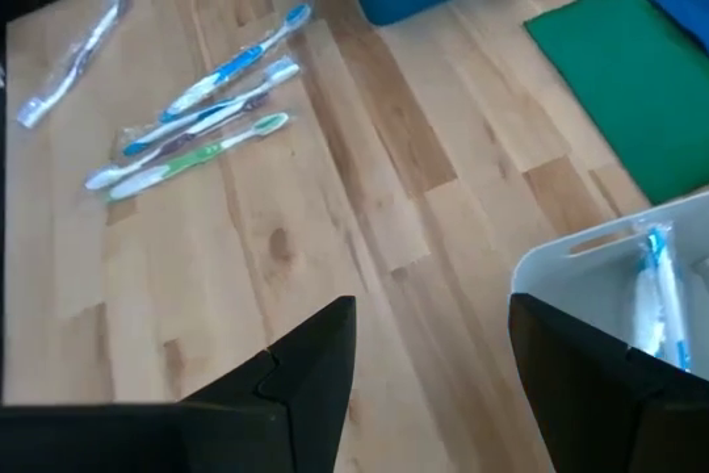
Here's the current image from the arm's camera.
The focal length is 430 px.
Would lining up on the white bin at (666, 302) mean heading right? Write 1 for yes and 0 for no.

1

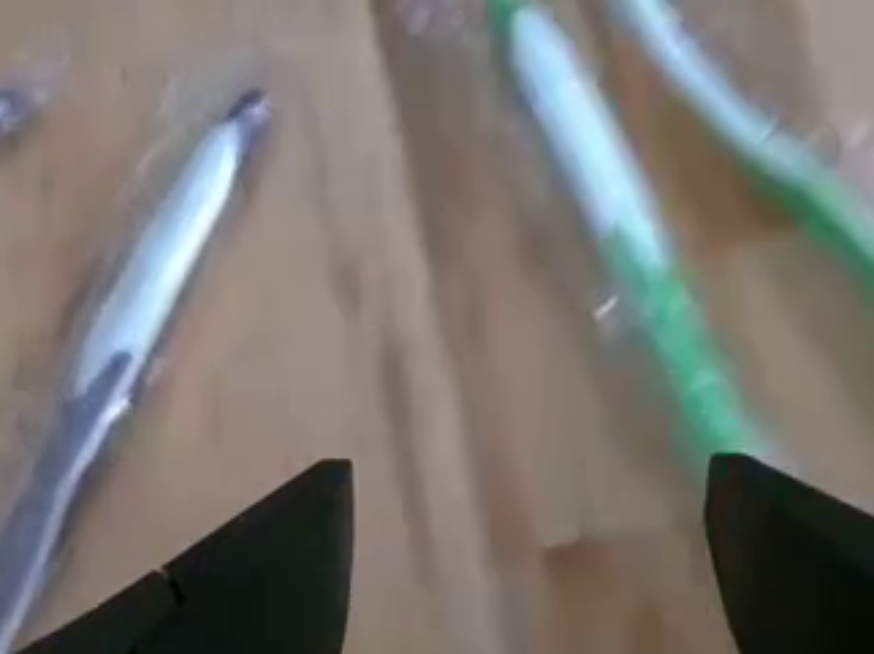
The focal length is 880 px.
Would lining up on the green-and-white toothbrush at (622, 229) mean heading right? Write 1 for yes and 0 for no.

1

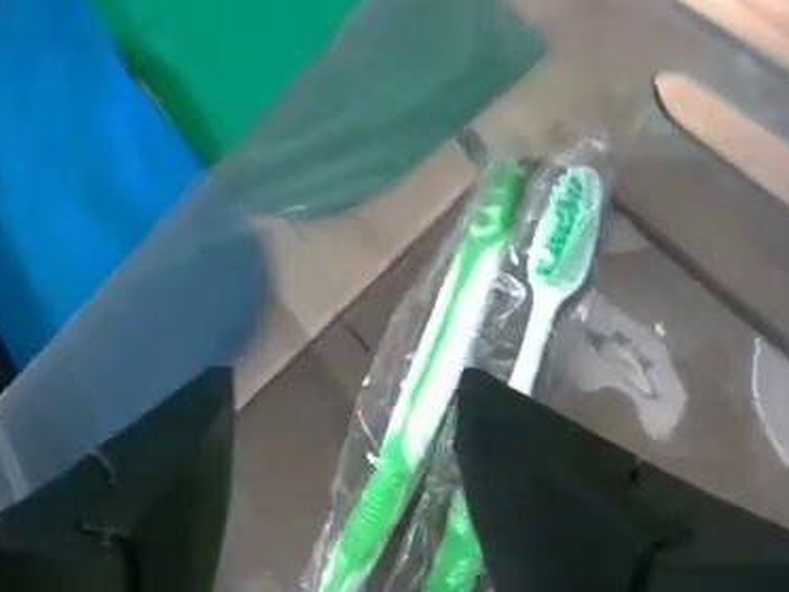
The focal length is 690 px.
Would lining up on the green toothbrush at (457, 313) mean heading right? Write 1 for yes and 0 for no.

1

